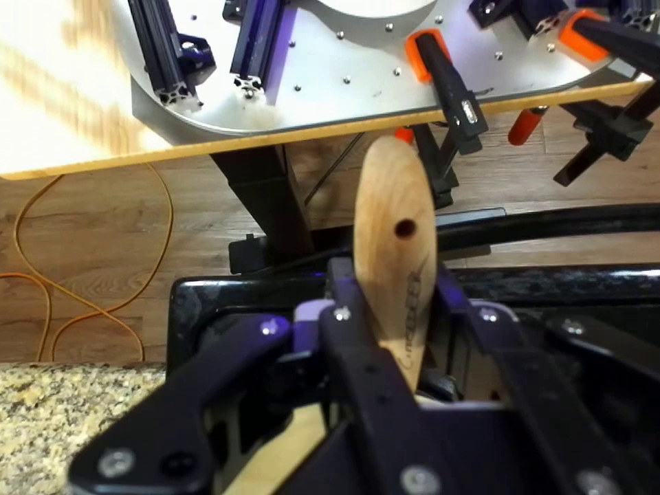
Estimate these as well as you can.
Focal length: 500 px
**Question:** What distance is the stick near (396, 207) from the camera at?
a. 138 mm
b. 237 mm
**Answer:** a

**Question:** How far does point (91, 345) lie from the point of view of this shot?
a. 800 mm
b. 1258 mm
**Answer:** b

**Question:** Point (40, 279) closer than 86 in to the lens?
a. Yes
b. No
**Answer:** a

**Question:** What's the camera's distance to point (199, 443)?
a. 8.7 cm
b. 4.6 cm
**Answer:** a

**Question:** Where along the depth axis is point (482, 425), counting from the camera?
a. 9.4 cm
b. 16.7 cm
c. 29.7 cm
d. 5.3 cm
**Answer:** a

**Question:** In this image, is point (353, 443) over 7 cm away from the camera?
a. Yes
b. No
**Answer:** a

